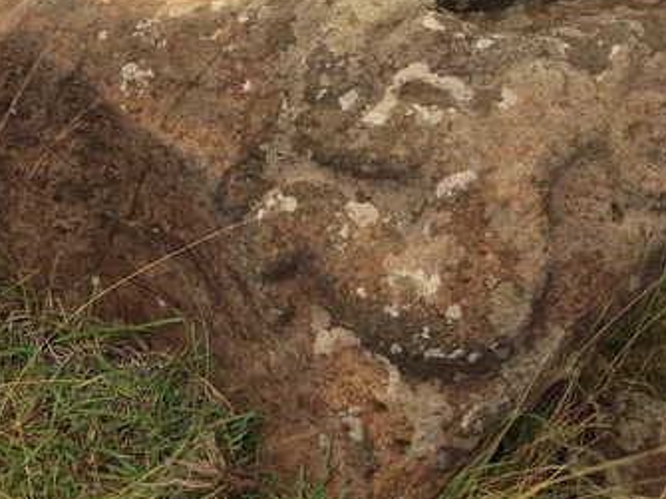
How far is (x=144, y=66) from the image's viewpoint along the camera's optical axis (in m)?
2.27

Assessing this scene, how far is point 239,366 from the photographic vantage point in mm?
2313

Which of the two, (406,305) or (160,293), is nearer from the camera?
(406,305)

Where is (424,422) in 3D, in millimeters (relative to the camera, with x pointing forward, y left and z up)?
(2070, -171, -324)

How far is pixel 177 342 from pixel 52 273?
14.1 inches

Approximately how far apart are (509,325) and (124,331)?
0.95 metres

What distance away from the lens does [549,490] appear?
2287 millimetres

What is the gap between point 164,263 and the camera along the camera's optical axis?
7.81 feet

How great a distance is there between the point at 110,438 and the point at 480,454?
0.81m

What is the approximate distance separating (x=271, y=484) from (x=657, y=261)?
3.01 feet

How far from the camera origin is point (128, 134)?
229 centimetres

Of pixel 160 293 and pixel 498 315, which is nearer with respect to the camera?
pixel 498 315

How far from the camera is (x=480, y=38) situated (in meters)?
2.20

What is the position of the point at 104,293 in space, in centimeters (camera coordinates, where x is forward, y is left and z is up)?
(247, 52, -10)

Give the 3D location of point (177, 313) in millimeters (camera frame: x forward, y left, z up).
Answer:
(2425, 345, -141)

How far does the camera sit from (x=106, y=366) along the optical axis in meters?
2.47

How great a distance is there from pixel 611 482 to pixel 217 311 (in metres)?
0.89

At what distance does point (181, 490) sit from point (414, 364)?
56 centimetres

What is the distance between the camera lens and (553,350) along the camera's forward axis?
2.11 m

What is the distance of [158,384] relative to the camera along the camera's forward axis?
242 cm

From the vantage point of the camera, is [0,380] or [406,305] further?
[0,380]
